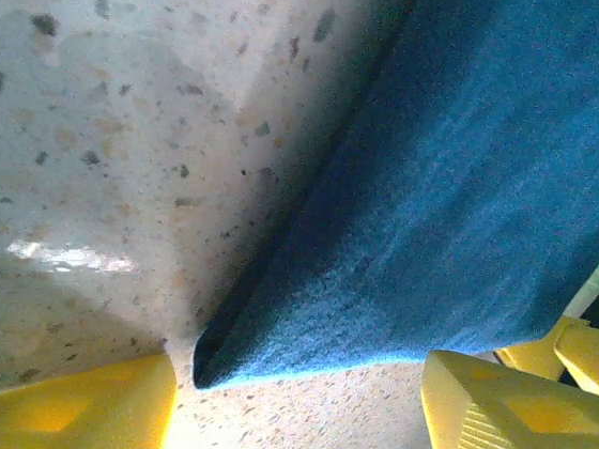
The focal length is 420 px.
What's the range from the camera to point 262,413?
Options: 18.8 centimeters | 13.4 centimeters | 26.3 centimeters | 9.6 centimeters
13.4 centimeters
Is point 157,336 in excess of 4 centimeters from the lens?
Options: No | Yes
Yes
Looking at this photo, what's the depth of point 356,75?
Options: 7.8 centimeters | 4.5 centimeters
7.8 centimeters
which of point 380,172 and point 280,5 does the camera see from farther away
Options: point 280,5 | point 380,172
point 380,172
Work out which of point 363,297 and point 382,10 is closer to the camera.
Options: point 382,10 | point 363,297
point 382,10
